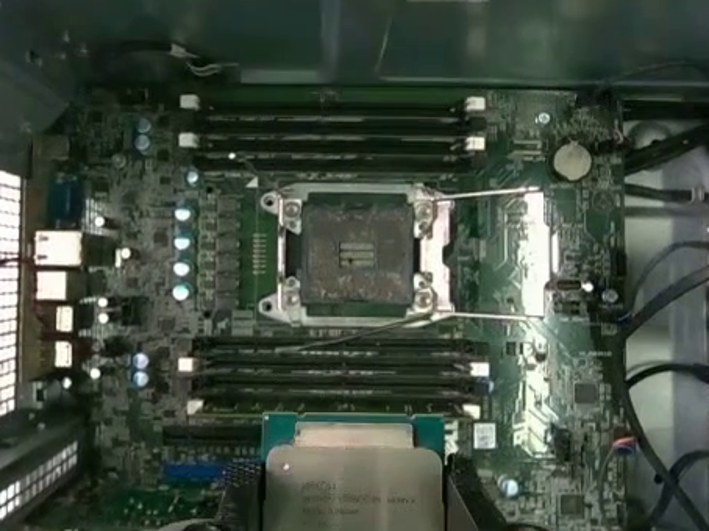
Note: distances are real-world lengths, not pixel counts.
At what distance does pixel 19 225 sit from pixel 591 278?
0.291 meters

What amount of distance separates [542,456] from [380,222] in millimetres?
150

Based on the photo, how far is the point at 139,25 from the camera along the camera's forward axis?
25.3cm

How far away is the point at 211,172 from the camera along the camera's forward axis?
0.326 meters

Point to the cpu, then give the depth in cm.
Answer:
(347, 509), 15.1 cm

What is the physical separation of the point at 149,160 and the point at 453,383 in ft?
0.653

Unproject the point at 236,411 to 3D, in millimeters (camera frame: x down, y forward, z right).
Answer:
(76, 324, -62)

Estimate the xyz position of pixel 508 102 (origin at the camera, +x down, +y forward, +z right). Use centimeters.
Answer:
(-8.8, 33.6, 8.2)

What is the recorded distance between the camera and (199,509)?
0.912 feet

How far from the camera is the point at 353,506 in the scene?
5.93 inches

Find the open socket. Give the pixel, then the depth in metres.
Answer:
[347,255], 0.328 metres

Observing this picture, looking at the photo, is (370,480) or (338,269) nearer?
(370,480)

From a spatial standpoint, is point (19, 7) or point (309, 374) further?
point (309, 374)

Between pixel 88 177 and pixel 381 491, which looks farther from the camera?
pixel 88 177

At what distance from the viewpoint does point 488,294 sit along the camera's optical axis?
13.14 inches

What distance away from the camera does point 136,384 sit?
12.69 inches

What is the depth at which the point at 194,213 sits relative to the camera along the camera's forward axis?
32.4 cm

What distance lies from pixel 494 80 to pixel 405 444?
0.232m

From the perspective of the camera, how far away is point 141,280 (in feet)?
1.063
